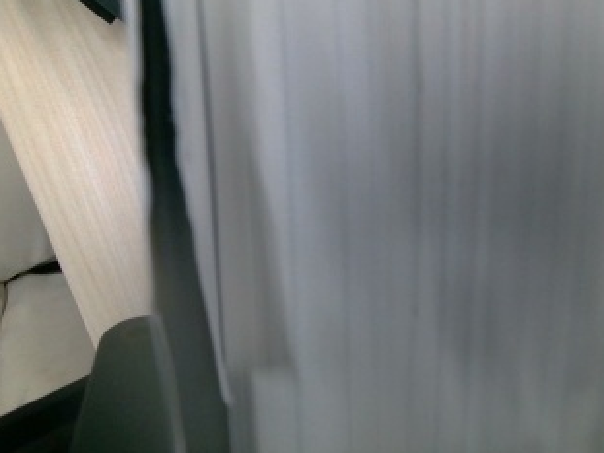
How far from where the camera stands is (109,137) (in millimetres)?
240

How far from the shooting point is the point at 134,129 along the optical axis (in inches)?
9.41

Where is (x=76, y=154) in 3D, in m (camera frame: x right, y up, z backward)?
(-0.123, 0.040, -0.243)

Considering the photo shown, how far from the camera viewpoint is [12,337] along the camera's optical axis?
1.158 feet

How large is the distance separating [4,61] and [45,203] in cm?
7.7

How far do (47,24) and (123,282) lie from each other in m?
0.144

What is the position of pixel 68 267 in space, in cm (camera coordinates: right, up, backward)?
(-13.2, -2.3, -25.1)

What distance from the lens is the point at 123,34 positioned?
233 mm

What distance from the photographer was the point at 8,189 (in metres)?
0.340

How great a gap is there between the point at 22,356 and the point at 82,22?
0.848 ft

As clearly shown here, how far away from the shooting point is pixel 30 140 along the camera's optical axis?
243 millimetres

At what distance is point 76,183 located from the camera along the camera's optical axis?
9.64 inches

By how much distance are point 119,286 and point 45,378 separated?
154 mm

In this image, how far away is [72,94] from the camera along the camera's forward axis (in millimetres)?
239

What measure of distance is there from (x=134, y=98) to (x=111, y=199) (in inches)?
2.25

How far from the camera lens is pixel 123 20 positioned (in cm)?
21.1

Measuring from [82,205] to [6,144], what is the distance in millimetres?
138

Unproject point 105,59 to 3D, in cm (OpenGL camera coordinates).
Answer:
(-10.5, 9.0, -23.5)
